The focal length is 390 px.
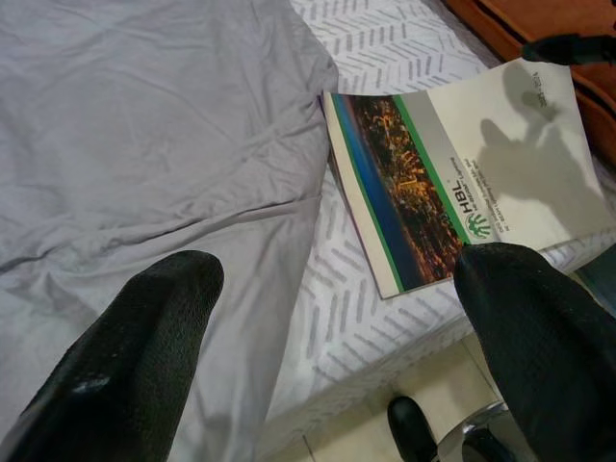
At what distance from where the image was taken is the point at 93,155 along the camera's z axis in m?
0.310

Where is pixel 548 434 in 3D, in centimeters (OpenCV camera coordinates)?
(4.0, 3.4, 6.5)

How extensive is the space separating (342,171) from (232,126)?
10.6 cm

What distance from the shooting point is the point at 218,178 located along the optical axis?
12.11 inches

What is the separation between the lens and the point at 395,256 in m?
0.338

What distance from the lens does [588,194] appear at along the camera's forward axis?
41.6cm

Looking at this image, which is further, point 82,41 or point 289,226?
point 82,41

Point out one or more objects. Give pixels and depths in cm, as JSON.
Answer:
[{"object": "booklet", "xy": [500, 164], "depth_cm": 40.9}]

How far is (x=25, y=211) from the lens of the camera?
0.274 metres

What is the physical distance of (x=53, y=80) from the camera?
346 mm

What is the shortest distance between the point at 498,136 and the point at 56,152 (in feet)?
1.399

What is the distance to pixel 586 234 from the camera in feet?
1.317

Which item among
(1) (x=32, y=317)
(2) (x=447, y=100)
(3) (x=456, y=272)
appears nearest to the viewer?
(3) (x=456, y=272)

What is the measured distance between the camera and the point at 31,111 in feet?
1.064

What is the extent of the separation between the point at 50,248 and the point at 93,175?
0.227ft

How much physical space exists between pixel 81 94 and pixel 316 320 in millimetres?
285

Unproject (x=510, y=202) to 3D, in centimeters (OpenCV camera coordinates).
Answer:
(20.2, -2.9, 39.4)

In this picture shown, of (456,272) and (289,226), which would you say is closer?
(456,272)
